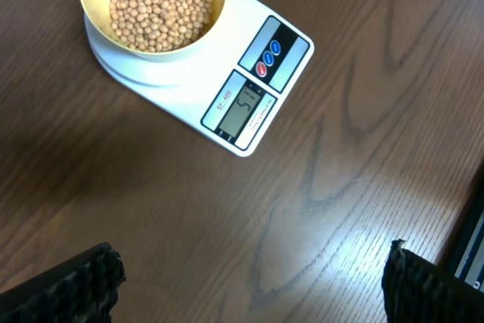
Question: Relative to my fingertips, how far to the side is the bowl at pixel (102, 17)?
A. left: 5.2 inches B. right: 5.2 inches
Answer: A

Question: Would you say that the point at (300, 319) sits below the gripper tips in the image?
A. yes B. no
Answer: A

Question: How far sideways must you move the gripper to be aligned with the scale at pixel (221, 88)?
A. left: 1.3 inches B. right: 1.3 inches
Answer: A

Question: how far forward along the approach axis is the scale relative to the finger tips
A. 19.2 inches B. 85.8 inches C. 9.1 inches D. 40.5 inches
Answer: C

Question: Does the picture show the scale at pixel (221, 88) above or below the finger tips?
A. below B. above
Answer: B

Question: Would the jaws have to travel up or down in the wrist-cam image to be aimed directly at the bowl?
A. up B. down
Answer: A

